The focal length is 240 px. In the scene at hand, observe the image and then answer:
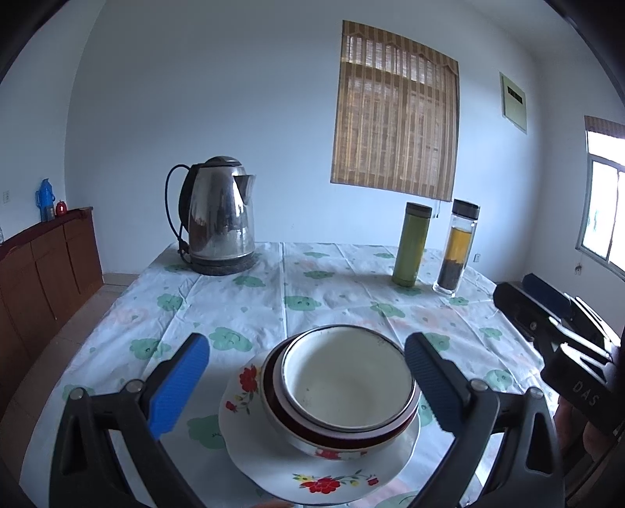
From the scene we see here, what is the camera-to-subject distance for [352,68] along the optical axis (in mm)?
1373

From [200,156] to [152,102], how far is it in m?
0.680

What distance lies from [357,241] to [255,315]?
1.660 m

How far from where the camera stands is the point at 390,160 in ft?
5.670

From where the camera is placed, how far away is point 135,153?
1396 millimetres

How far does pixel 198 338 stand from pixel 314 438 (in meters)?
0.096

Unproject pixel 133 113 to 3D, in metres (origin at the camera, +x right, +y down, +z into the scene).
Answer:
(-1.389, -1.237, 1.244)

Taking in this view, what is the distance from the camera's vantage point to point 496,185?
71.86 inches

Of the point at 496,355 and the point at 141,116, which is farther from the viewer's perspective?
the point at 141,116

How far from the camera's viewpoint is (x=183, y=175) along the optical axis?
1545 millimetres

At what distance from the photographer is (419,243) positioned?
48.1 centimetres

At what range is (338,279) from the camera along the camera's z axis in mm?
515

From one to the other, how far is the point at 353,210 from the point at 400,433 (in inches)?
71.74

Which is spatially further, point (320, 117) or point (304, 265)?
point (320, 117)

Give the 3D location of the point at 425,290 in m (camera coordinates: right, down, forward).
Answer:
(0.278, 0.054, 0.501)

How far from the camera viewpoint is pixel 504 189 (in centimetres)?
184.7

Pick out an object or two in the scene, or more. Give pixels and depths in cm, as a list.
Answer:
- table (332, 297): 44.1 cm
- floral plate (274, 465): 13.4 cm
- red-rimmed floral bowl (336, 426): 12.5 cm

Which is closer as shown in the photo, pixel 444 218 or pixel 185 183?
pixel 185 183
